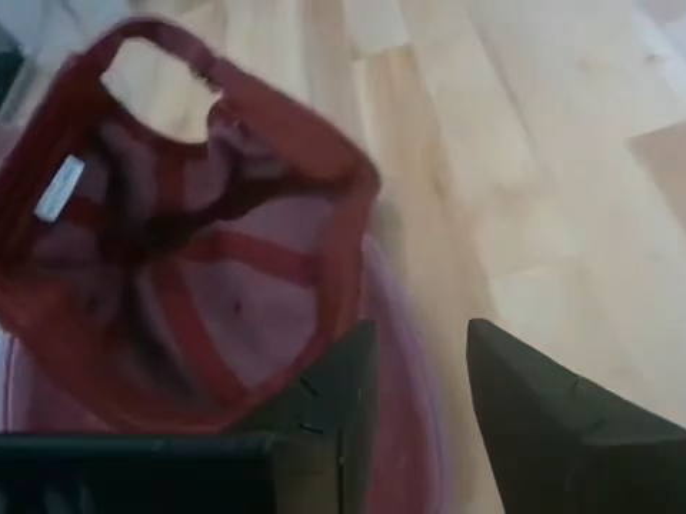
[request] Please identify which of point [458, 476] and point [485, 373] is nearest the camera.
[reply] point [485, 373]
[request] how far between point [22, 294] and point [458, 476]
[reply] 0.198 m
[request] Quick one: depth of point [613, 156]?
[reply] 0.222 m
